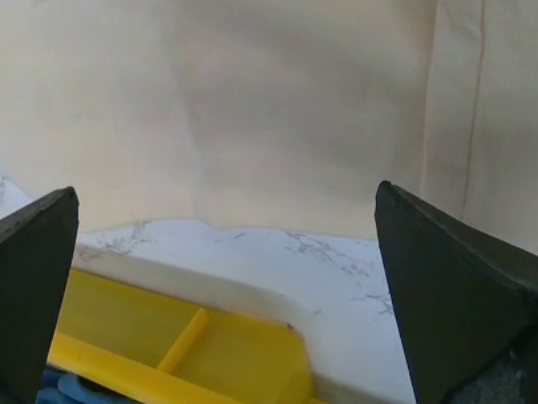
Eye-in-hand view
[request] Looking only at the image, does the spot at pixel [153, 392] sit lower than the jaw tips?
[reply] Yes
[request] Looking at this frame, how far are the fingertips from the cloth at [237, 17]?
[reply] About 0.065 metres
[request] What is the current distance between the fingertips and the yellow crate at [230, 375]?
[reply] About 0.125 metres
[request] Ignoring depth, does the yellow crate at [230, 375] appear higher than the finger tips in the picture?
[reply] No
